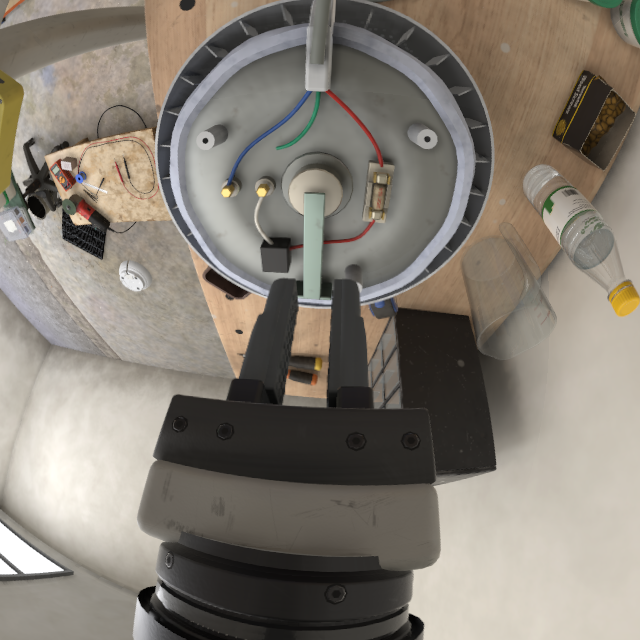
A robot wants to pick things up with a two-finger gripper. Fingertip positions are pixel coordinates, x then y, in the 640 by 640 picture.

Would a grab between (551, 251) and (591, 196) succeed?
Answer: Yes

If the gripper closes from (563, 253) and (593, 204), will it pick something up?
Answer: Yes

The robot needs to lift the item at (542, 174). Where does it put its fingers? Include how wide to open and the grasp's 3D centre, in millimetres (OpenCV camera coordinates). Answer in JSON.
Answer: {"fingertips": [[557, 253], [604, 208]], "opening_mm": 83, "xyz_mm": [290, -98, 222]}

